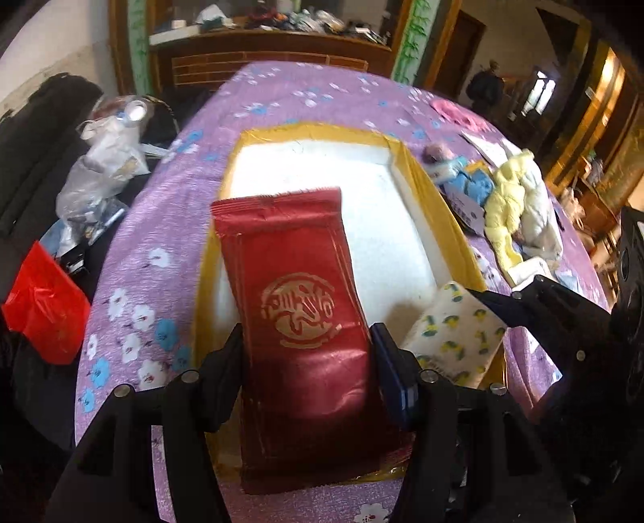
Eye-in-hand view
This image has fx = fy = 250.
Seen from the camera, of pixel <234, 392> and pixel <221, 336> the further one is pixel <221, 336>.
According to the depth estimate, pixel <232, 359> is 3.5 inches from the camera.
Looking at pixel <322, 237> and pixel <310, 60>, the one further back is pixel <310, 60>.
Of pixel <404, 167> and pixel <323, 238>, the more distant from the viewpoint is pixel <404, 167>.
